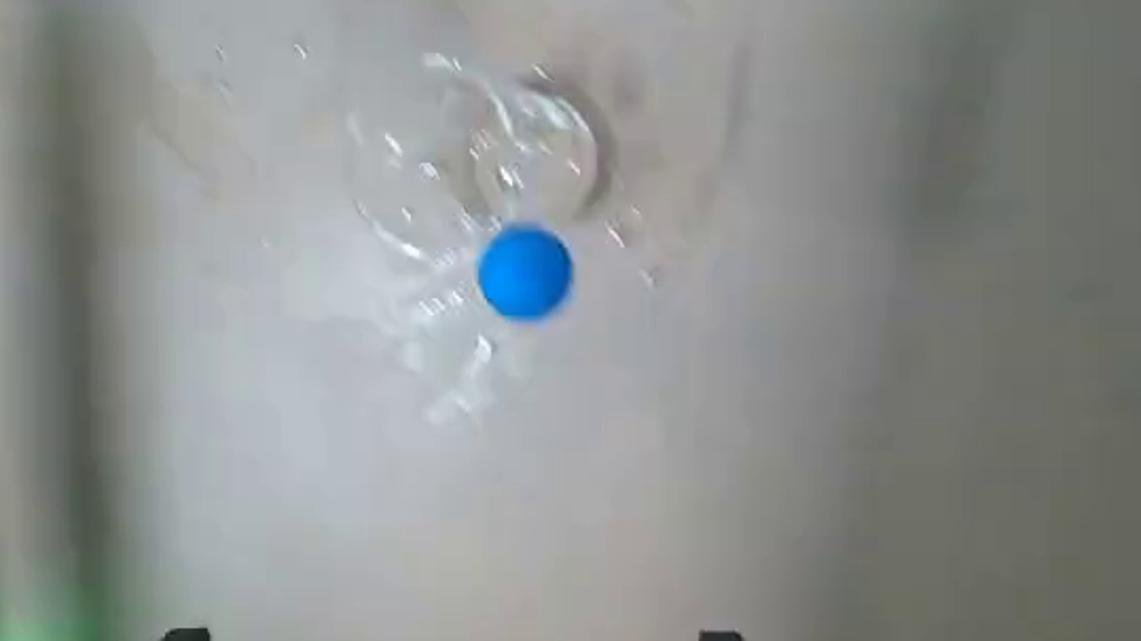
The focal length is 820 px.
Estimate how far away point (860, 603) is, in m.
0.454
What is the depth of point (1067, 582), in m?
0.409
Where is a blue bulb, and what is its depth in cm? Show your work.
Pixel: (526, 273)
Edge pixels: (492, 239), (558, 305)
Apparent size = sqrt((558 - 492)^2 + (305 - 239)^2) = 93 px
True size ≈ 3.4 cm
Distance from the camera = focal length * true size / apparent size = 820 * 3.4 / 93 = 30.0 cm
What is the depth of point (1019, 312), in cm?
39.7
